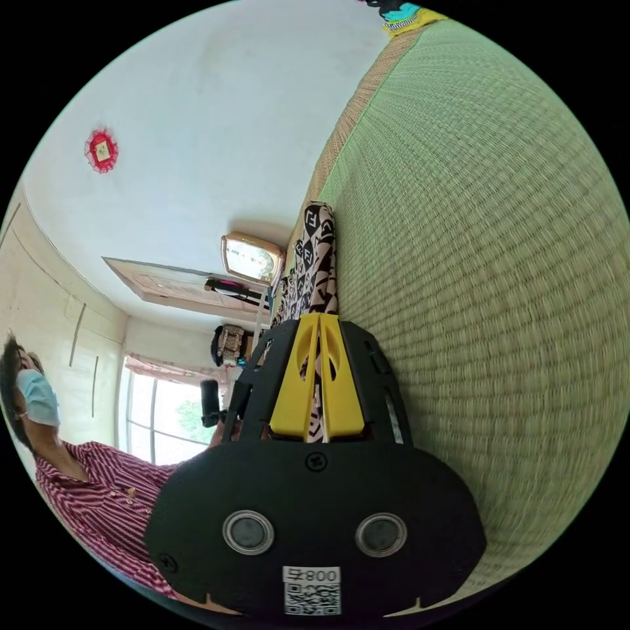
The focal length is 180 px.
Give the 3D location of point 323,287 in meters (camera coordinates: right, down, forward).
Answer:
(0.010, -0.042, 0.229)

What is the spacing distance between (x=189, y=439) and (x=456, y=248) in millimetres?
4210

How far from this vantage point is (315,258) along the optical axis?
0.807 ft

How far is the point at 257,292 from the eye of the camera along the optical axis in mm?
1436

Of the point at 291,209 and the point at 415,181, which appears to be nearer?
the point at 415,181

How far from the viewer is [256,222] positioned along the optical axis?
2.798 feet

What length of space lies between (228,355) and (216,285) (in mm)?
1275

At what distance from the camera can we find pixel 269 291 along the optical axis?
4.347ft

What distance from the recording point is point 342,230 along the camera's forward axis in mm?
252

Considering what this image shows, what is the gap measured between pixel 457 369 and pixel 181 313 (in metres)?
2.887

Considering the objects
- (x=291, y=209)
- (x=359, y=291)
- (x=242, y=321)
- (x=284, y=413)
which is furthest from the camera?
(x=242, y=321)

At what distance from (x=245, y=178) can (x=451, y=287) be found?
0.882 metres

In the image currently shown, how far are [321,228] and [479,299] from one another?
25.0 cm

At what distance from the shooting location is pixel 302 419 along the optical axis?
6.3 cm

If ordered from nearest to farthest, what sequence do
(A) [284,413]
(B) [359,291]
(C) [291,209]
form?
1. (A) [284,413]
2. (B) [359,291]
3. (C) [291,209]

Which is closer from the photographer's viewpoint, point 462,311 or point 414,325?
point 462,311

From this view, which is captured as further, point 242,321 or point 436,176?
point 242,321

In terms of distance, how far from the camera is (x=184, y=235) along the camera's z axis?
0.901 meters

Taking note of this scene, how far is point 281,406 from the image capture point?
0.218ft

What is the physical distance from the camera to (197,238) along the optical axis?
3.078ft

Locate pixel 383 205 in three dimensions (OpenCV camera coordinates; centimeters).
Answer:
(6.7, -11.2, 15.2)

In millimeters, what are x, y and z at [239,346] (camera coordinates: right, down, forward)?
(-1050, 366, 2402)

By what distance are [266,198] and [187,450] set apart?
420.0 cm
